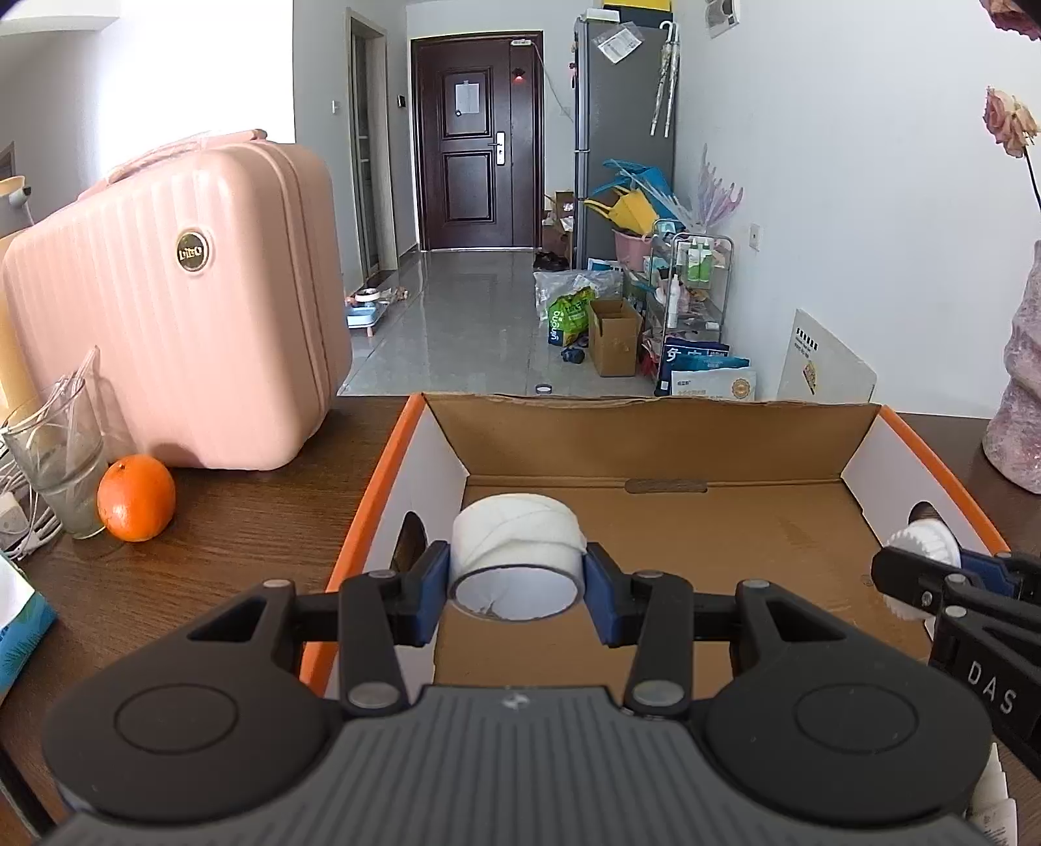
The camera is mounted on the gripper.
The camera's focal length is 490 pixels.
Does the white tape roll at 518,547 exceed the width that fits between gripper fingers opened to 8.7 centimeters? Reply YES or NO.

NO

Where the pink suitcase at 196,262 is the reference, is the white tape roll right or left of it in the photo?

right

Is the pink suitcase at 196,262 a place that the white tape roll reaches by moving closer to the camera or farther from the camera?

farther

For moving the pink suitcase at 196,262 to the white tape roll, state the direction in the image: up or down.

down

